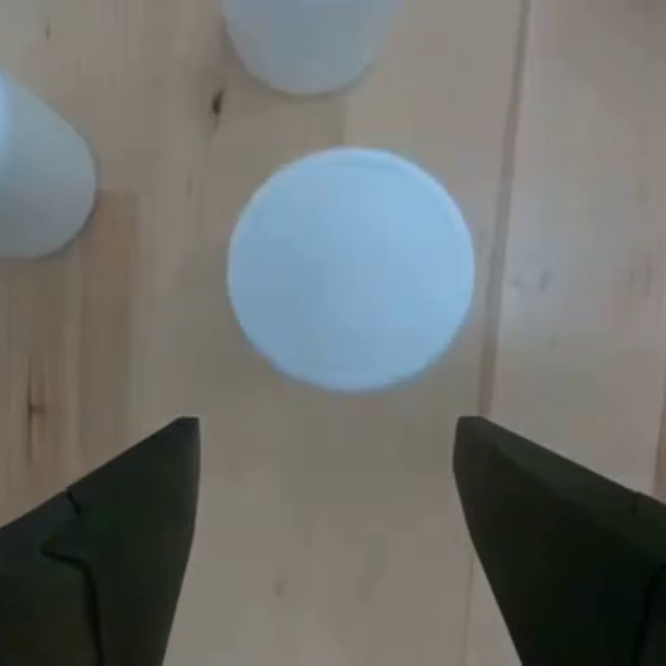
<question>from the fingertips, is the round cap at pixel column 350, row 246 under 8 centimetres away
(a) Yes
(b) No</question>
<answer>(a)</answer>
